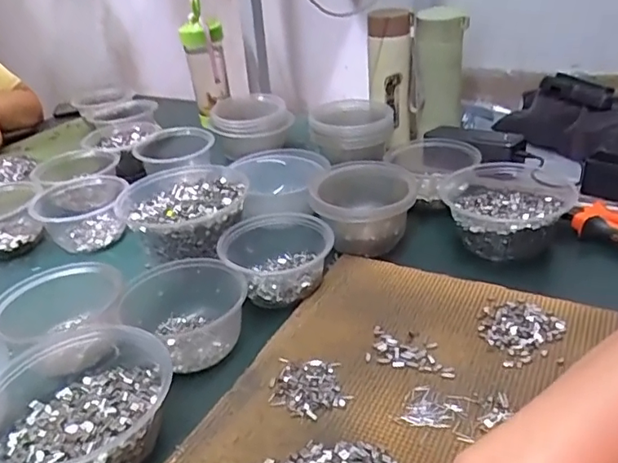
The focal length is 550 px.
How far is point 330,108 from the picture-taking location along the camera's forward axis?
81.4cm

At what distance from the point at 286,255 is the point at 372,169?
0.145 metres

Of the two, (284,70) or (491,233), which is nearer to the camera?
(491,233)

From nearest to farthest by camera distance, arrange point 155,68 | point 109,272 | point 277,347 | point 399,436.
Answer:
point 399,436 < point 277,347 < point 109,272 < point 155,68

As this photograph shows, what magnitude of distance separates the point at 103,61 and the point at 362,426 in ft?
4.185

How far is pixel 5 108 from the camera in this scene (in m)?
1.083

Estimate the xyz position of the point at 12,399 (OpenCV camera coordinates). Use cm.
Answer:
(-24.2, 13.8, 45.0)

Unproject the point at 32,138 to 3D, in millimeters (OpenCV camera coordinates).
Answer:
(-511, -172, 1014)

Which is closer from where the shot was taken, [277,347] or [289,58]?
[277,347]

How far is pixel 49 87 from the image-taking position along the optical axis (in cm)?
155.6

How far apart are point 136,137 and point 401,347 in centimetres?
59.9

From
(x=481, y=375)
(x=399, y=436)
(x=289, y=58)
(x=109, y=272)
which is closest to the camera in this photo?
(x=399, y=436)

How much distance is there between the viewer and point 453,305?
508mm

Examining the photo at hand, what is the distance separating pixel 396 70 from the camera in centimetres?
75.9

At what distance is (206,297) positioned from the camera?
54.0 centimetres

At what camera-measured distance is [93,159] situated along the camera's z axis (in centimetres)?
84.9

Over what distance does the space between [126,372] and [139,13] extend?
1.003 meters

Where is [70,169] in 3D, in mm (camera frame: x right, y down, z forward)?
(-369, -95, 850)

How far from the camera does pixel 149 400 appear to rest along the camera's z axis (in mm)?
398

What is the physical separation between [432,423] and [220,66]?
2.404 ft

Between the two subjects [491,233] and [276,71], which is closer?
[491,233]

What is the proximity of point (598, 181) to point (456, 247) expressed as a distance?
190mm

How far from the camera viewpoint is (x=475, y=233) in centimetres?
56.7
